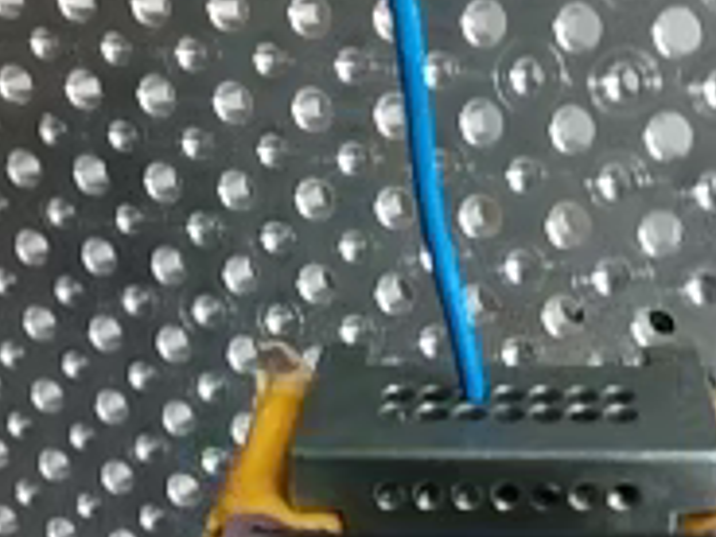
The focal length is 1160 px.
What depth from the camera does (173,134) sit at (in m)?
0.28

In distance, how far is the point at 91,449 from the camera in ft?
1.02

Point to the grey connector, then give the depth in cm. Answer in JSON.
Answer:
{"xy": [507, 433], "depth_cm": 11.5}

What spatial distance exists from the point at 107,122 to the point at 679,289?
0.14 meters

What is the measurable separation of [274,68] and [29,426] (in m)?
0.12

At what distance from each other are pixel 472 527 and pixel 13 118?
21.2 cm

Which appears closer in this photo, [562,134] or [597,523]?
[597,523]

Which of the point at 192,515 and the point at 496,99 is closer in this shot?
the point at 496,99

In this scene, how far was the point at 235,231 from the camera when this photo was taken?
0.28 meters

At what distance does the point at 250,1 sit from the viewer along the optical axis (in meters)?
0.26

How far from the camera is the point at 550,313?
24.7 centimetres

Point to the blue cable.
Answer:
(422, 161)

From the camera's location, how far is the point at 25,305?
308 millimetres

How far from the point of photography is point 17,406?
1.042 ft

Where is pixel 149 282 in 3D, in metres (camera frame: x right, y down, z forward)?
(-0.050, 0.004, 0.290)

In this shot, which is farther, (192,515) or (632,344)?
(192,515)

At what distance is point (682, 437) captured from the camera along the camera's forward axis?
111mm

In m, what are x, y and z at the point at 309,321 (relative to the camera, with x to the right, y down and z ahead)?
(-0.011, 0.012, 0.273)
